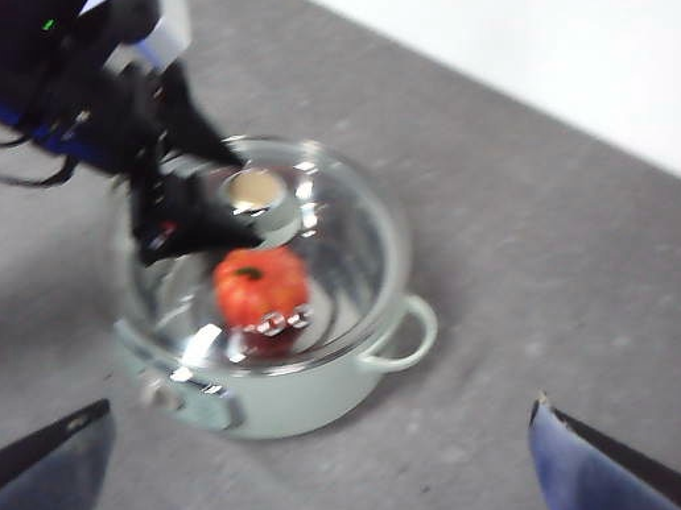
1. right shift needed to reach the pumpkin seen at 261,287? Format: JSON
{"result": false}
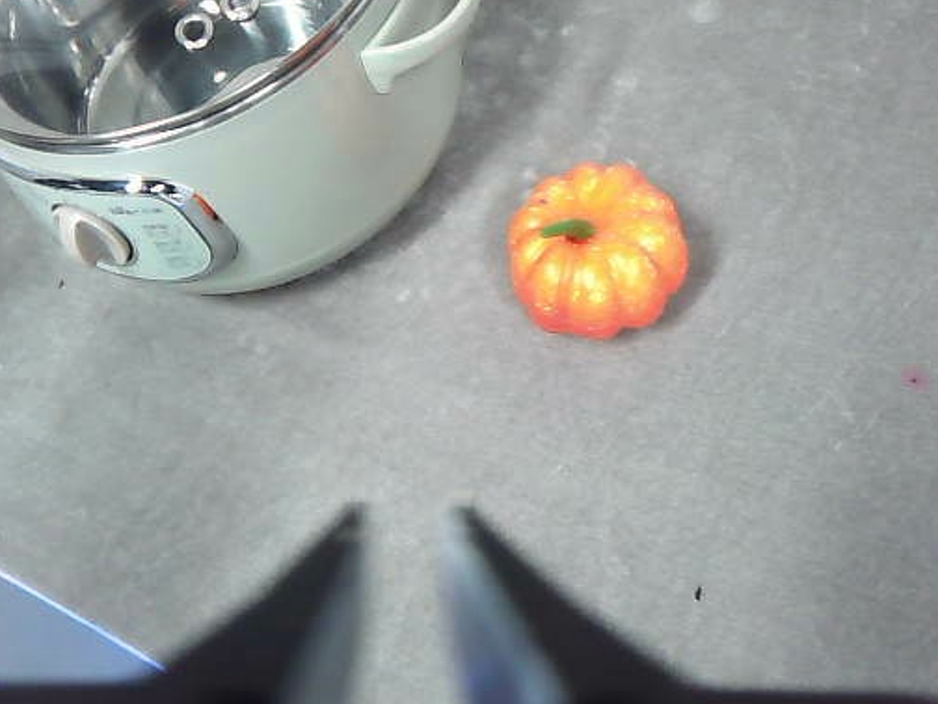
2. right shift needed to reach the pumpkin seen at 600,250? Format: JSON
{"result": true}
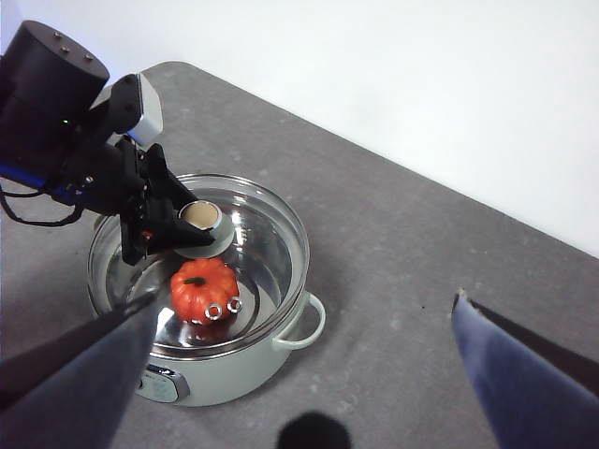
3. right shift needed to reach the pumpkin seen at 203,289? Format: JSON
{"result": false}
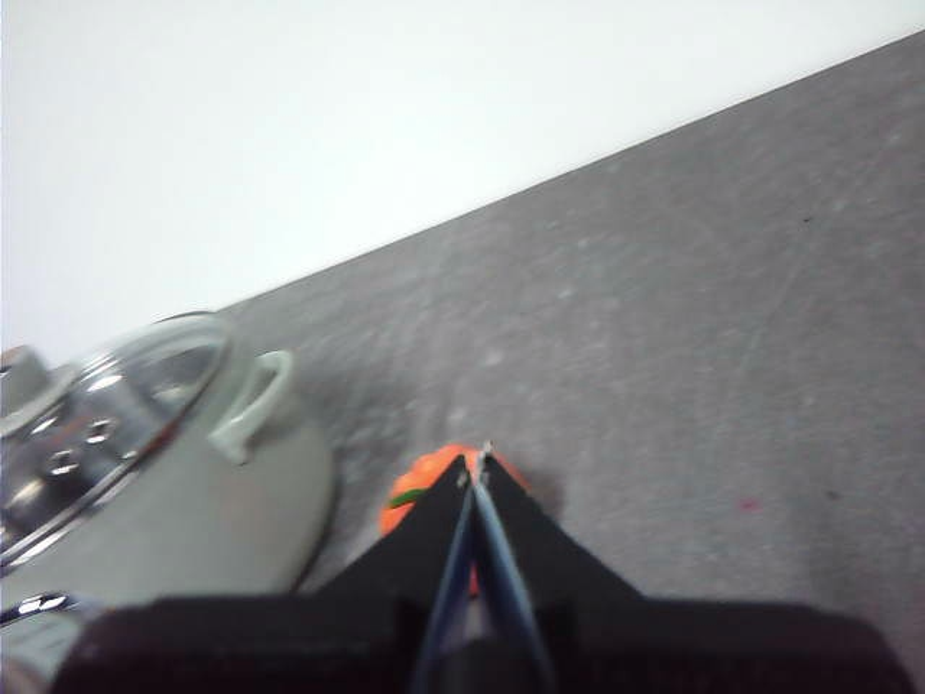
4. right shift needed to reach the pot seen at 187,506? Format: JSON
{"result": false}
